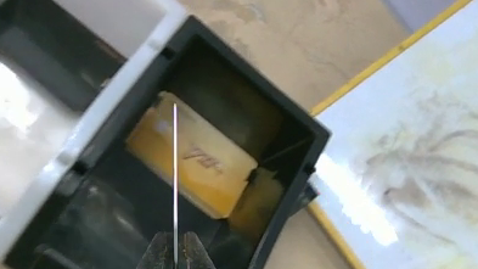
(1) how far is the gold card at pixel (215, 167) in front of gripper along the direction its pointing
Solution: 15.5 cm.
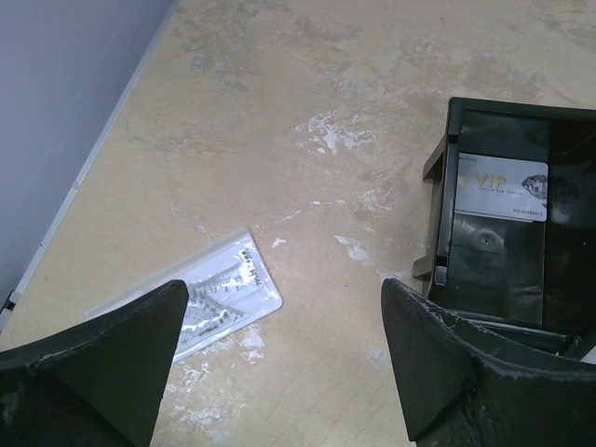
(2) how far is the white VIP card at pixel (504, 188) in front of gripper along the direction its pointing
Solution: 15.8 cm.
